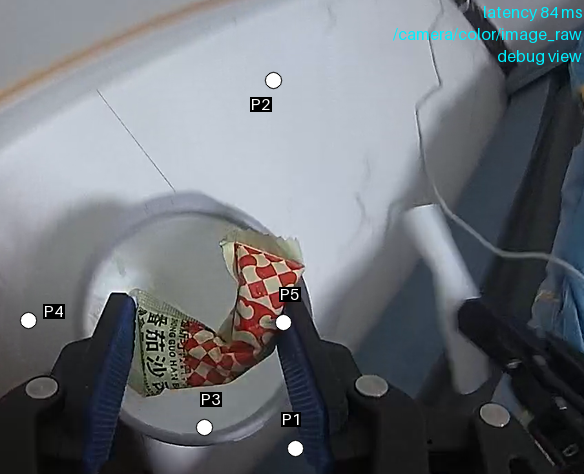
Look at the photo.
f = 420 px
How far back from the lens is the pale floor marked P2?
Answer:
70 centimetres, roughly.
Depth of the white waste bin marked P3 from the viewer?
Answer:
I'd say 30 centimetres.
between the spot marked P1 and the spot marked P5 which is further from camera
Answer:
The spot marked P1 is farther.
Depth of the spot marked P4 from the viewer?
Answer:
42 centimetres, roughly.
